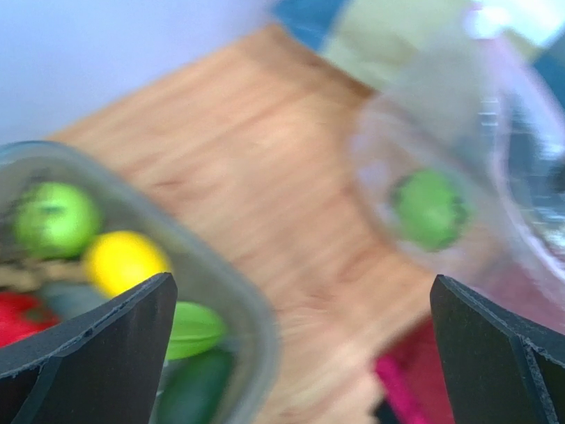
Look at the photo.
Which one is more distant from the lens: the spot at (131,310) or the spot at (384,294)?

It's the spot at (384,294).

In this picture, how far from the camera is the spot at (74,47)?

Close to 48.3 centimetres.

Camera-to-spot at (245,221) range?

53.5 centimetres from the camera.

Checking: how far is the spot at (246,263) from my camera right now?

51.6 centimetres or so.

How far into the scene is the spot at (292,268), counting from the camera?

Looks like 51.8 centimetres.

What is the depth value of the spot at (185,162)?

About 55.8 centimetres.

